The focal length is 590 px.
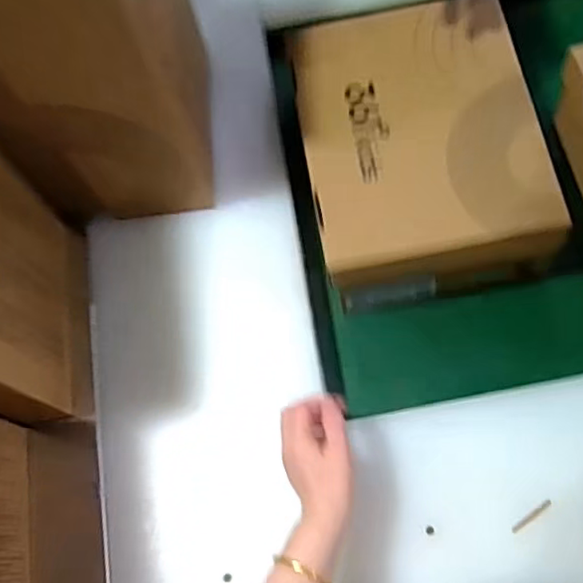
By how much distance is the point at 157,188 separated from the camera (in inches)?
26.24

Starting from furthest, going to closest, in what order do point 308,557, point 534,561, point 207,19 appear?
point 207,19 > point 534,561 > point 308,557

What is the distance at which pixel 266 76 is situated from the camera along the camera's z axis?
81.5cm

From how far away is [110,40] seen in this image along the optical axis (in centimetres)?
52.3

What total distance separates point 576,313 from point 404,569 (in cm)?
34.9

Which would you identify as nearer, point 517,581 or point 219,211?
point 517,581

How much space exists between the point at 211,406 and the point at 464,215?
13.16 inches

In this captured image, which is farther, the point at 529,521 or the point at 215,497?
the point at 215,497

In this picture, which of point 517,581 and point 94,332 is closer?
point 517,581

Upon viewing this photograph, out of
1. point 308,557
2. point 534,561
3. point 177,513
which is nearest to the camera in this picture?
point 308,557

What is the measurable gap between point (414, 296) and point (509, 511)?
0.872 feet

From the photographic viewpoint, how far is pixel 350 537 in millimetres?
566

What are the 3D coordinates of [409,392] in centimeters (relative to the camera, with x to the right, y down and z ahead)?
(13.5, 11.6, 65.4)

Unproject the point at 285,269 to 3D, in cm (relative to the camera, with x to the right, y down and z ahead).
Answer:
(-0.4, -2.2, 68.8)

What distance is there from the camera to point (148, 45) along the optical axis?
0.548 m

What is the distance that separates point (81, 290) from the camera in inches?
28.37

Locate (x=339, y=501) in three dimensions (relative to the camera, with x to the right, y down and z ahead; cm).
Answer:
(4.3, 18.5, 49.6)

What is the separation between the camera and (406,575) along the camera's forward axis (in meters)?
0.533

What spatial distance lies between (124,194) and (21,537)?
36.2 centimetres

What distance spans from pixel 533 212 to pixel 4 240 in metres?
0.517

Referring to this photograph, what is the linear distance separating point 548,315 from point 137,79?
478 millimetres

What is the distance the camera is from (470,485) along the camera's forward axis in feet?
1.837

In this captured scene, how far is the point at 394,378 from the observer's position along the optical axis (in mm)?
661
